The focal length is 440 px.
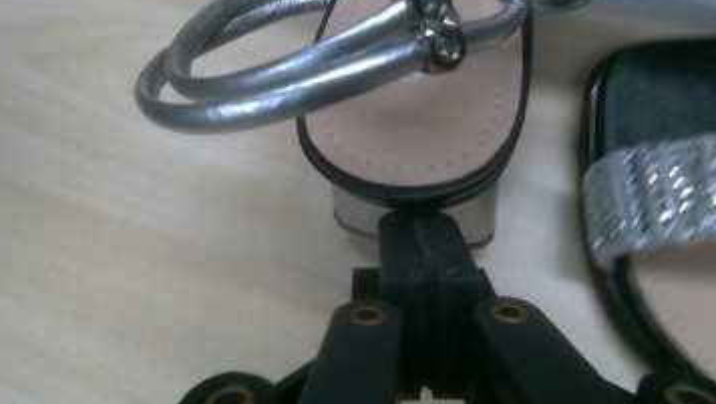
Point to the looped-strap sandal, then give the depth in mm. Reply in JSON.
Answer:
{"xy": [411, 123], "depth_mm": 95}

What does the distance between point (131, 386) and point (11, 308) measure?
63mm

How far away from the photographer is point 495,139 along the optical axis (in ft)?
0.304

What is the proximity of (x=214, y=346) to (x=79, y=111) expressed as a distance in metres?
0.121

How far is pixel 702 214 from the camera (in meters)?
0.103

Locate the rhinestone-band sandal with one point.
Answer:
[698,185]

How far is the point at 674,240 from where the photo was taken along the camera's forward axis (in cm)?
10.7

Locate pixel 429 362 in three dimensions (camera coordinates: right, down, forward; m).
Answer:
(0.013, 0.029, 0.078)

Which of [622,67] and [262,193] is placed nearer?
[622,67]

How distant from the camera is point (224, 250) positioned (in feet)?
0.539

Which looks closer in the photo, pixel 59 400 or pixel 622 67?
pixel 622 67

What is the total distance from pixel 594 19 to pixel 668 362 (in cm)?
12.2

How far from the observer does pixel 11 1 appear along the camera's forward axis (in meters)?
0.219

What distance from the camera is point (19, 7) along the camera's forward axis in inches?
8.56

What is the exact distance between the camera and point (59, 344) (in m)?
0.167

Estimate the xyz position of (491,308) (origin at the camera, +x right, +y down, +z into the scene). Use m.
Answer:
(0.022, 0.018, 0.072)

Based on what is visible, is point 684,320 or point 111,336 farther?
point 111,336

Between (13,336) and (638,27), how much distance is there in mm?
264

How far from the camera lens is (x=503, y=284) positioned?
0.468ft
